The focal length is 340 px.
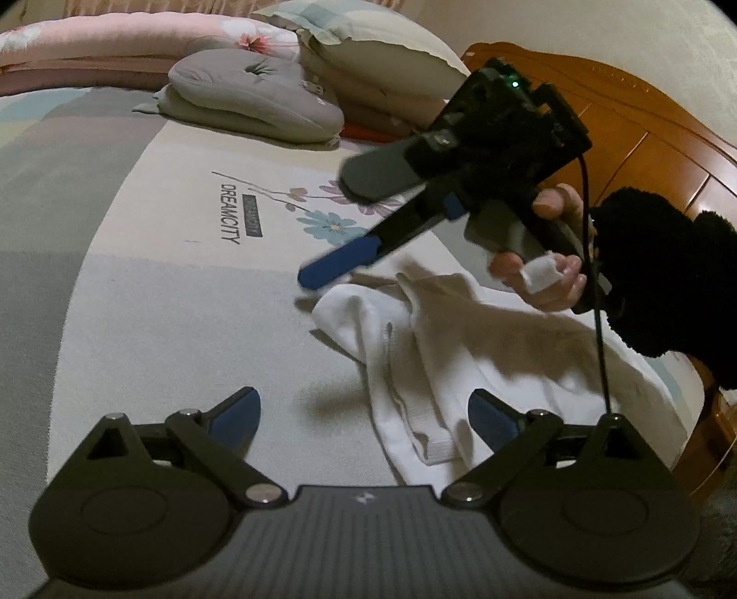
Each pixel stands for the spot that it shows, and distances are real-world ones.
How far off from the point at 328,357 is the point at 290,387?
0.108ft

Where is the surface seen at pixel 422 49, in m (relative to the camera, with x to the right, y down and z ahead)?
(0.110, -0.486, 0.498)

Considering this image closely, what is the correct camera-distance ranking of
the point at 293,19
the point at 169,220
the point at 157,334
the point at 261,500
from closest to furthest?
the point at 261,500 < the point at 157,334 < the point at 169,220 < the point at 293,19

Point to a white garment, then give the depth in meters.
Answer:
(461,350), 0.202 meters

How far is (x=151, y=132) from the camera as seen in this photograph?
13.22 inches

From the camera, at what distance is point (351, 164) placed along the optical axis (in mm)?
94

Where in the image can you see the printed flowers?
(332, 226)

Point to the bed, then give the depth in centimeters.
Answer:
[161, 300], 16.5 centimeters

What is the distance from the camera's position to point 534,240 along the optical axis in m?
0.171

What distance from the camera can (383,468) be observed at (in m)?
0.146

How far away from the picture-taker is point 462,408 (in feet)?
0.547

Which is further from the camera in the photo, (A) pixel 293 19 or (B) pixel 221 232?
(A) pixel 293 19

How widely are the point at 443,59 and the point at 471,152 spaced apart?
614mm

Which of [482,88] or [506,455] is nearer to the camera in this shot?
[506,455]

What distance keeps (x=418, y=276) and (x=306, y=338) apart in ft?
0.463

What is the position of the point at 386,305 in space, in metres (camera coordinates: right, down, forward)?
(0.014, -0.002, 0.207)

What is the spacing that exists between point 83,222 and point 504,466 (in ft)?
0.916

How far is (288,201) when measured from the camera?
1.043 feet

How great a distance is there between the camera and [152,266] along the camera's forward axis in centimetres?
18.1

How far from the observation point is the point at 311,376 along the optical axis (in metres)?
0.172
